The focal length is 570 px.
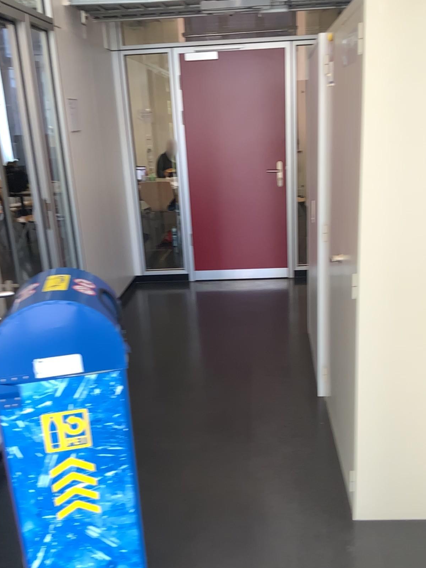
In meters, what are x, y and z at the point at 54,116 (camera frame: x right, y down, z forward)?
(-1.02, -1.08, 3.68)

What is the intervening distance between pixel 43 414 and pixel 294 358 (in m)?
2.29

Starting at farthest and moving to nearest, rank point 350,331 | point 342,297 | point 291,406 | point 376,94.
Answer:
point 291,406
point 342,297
point 350,331
point 376,94

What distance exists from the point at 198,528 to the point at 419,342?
1.11 m

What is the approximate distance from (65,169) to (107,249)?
1.17 meters

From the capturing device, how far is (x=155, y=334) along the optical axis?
4.22 m

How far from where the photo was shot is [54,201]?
12.1 feet

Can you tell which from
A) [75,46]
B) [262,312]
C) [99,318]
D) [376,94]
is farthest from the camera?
[262,312]

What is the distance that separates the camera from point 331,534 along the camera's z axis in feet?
7.01

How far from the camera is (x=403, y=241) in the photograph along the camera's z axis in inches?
74.7

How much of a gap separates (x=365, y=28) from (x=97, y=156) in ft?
10.7

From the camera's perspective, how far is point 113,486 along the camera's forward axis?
176cm

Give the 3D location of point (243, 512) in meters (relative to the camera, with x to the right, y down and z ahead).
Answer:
(0.12, 0.93, 2.28)

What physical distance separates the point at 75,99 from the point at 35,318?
9.48 feet

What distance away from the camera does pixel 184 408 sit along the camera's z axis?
3.14 metres

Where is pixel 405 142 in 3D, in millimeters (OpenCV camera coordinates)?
(620, -454, 1807)

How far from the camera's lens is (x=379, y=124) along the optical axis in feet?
5.88

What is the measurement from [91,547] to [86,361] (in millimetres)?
642

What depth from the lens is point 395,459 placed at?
2131mm

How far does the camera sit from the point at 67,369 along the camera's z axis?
164 centimetres

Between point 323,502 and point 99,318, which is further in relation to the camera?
point 323,502

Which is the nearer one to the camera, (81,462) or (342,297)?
(81,462)

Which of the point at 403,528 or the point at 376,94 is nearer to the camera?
the point at 376,94
